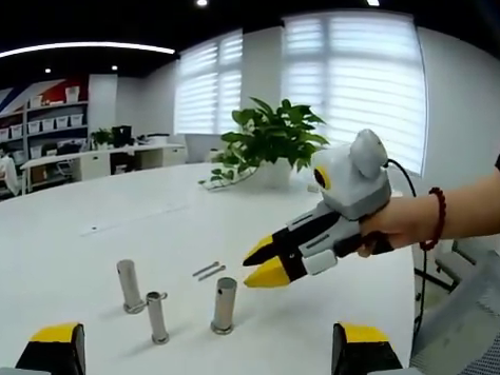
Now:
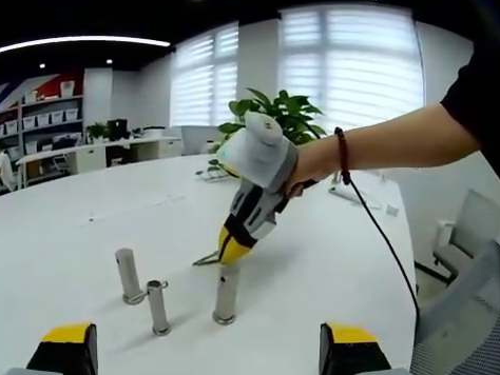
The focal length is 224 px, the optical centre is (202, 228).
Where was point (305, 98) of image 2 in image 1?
[307, 107]
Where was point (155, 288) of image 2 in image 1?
[154, 299]
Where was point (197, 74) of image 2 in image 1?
[201, 81]
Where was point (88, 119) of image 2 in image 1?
[92, 125]
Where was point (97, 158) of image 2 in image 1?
[101, 165]
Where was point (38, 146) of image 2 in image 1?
[43, 151]
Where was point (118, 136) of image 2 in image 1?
[123, 143]
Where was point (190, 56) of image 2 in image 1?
[194, 63]
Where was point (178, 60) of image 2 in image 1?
[183, 67]
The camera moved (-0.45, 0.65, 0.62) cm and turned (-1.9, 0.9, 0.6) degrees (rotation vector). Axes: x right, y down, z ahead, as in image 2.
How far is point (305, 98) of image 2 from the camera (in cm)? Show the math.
Same point in image 1: (307, 107)
Lens distortion: too large to triangulate
Depth ≈ 64.7 cm
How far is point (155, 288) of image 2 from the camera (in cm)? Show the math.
Same point in image 1: (154, 299)
Lens distortion: small
Corrected for the turn = (154, 299) rotated by (1.9, -0.9, -0.6) degrees = (152, 292)
Shift in y = 292 - 288 = 4 px, too small to triangulate
Depth ≈ 18.1 cm
